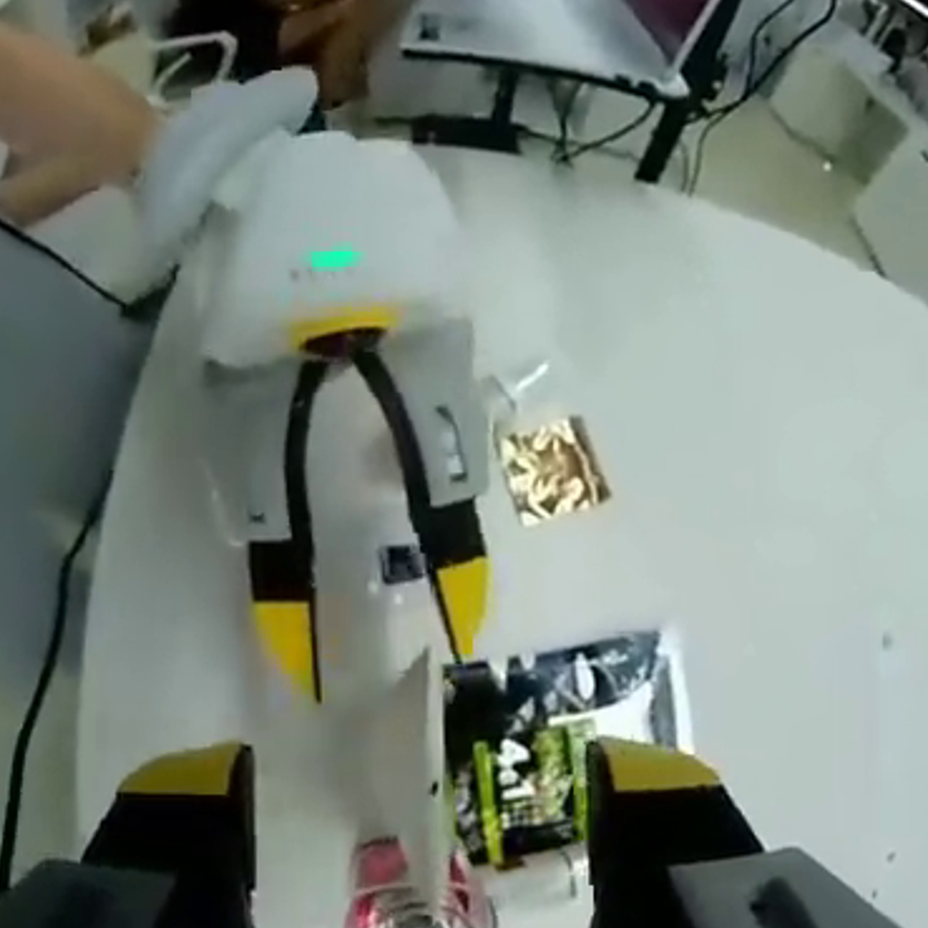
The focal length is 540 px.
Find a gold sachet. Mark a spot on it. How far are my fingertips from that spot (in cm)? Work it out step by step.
Where the fingertips would meet: at (467, 733), depth ≈ 12.8 cm
Gold sachet: at (546, 469), depth ≈ 33.1 cm
Ahead = object depth - fingertip depth = 33.1 - 12.8 = 20.3 cm
Right of the fingertips ≈ 6.7 cm
Down from the fingertips ≈ -8.5 cm
Distance = √(ahead² + right² + down²) = √(20.3² + 6.7² + (-8.5)²) = 23.0 cm
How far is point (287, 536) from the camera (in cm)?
17.8
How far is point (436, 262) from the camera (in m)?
0.11
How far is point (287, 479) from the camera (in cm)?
17.5
